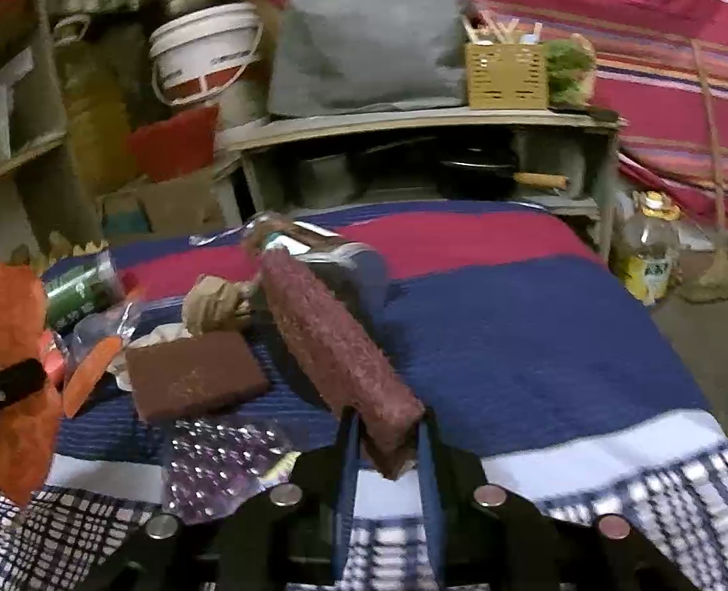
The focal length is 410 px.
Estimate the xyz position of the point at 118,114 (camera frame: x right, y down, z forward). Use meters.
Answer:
(-0.626, -0.463, 0.834)

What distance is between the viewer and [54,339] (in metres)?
0.294

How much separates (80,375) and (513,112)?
729mm

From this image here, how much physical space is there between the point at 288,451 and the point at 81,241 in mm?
853

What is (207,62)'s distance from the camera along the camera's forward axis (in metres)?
0.811

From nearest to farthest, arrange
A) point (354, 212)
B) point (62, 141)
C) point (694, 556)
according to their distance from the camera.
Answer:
point (694, 556) < point (354, 212) < point (62, 141)

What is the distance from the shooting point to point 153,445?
0.219 m

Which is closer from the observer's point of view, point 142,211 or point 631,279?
point 142,211

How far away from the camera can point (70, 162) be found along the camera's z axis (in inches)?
26.30

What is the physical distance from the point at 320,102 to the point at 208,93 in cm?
27.6

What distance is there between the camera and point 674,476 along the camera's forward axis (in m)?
0.134

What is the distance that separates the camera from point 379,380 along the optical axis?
0.111 m

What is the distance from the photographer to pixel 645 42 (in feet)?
2.610

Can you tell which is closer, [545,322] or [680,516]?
[680,516]

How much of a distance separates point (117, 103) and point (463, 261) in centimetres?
98.7

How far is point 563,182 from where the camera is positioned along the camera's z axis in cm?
60.4

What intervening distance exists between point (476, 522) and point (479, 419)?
13.6 centimetres

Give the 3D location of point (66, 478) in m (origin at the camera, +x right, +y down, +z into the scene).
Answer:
(-0.198, 0.117, 0.197)

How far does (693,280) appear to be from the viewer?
0.968 m

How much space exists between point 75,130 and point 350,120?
60.8 cm

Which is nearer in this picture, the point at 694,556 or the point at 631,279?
the point at 694,556

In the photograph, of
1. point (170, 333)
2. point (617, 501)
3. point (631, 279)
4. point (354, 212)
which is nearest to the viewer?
point (617, 501)

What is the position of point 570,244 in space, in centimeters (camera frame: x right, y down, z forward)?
(18.0, -4.6, 32.7)
